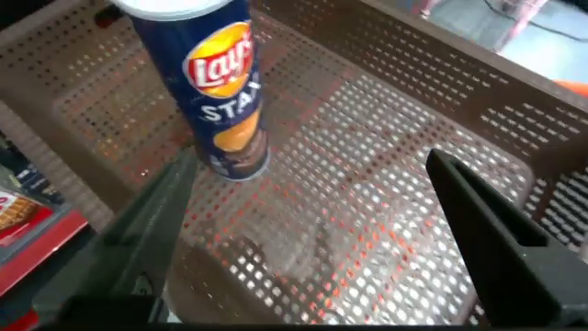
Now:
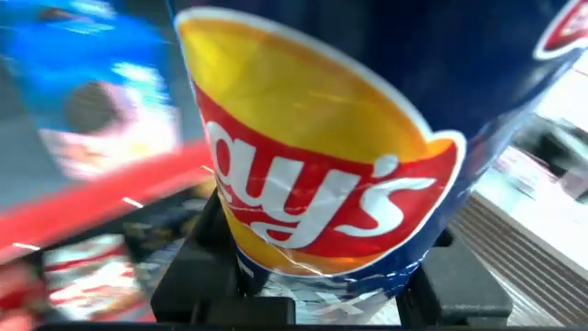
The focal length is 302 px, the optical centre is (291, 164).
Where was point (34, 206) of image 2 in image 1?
out of view
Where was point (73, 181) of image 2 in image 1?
out of view
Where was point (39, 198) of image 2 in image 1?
out of view
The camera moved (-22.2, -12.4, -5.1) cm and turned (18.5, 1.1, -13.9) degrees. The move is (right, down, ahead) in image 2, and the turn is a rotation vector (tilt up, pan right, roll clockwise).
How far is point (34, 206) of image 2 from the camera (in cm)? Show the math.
Same point in image 1: out of view, so can't triangulate
Depth by eye ~ 27.4 cm
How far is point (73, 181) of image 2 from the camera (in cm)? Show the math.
Same point in image 1: out of view, so can't triangulate
Depth by eye ~ 28.9 cm
